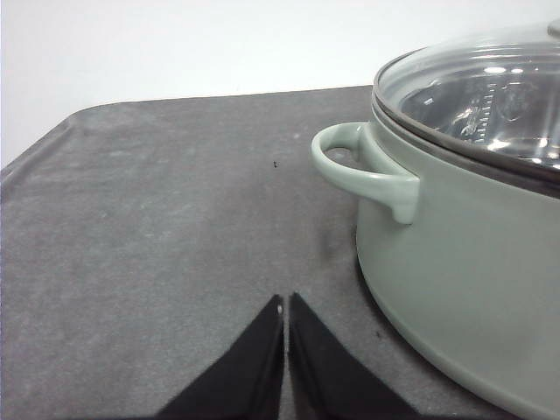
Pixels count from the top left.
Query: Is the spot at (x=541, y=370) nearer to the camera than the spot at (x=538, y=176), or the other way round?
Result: The spot at (x=538, y=176).
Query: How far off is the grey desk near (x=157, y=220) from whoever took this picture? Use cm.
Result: 39.1 centimetres.
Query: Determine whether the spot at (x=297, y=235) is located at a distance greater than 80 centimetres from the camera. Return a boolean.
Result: False
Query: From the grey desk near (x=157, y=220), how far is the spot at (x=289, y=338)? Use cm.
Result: 29.9 centimetres.
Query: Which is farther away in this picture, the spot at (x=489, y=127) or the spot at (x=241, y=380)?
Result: The spot at (x=489, y=127).
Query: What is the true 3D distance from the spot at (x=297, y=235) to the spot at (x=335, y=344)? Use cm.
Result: 26.2 centimetres.
